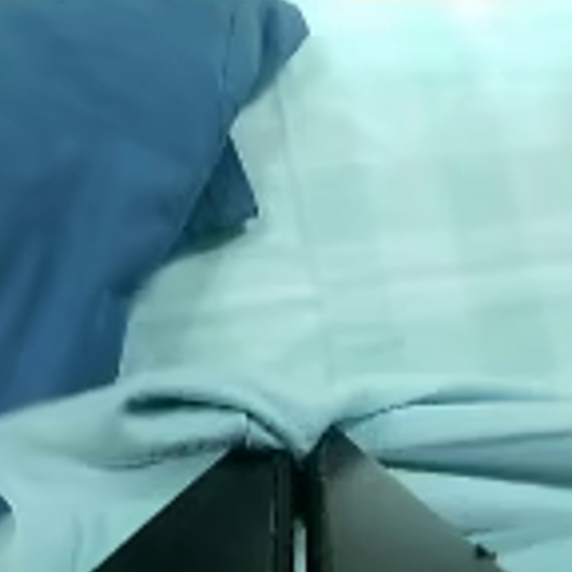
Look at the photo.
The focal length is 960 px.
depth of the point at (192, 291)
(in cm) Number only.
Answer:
44.5
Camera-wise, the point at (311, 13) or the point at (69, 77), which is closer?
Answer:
point at (69, 77)
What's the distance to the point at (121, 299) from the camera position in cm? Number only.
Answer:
42.2
